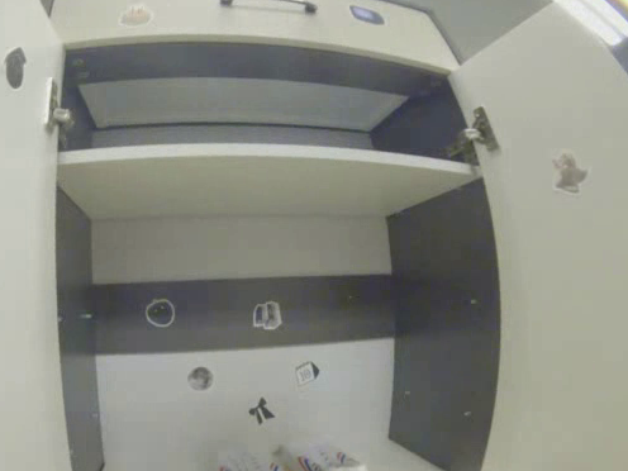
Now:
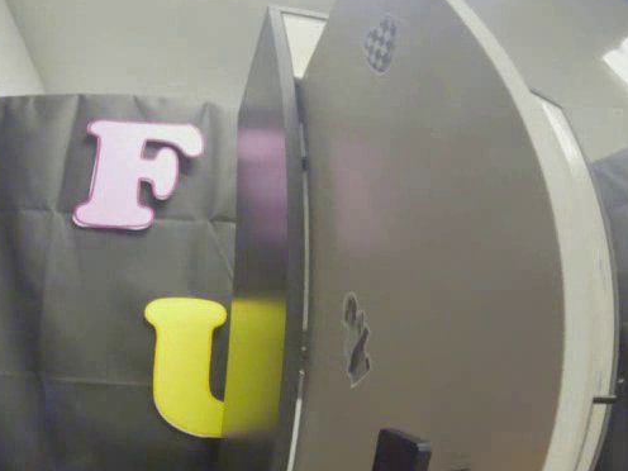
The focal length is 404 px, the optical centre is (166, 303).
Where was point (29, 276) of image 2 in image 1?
out of view
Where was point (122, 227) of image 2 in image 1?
hidden
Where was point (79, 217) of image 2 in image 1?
out of view
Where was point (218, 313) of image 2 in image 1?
hidden
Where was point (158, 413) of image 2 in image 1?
hidden
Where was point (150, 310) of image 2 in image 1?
hidden
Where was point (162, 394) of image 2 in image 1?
hidden
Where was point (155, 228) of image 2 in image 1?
hidden
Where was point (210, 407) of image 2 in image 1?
hidden
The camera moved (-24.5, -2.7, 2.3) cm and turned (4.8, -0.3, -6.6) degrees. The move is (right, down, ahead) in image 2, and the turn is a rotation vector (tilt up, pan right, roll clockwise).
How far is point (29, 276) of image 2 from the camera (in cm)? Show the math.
In image 1: out of view, so can't triangulate
Estimated depth ~ 83.8 cm
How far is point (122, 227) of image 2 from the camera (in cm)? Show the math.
In image 1: hidden, so can't triangulate
Estimated depth ~ 87.4 cm
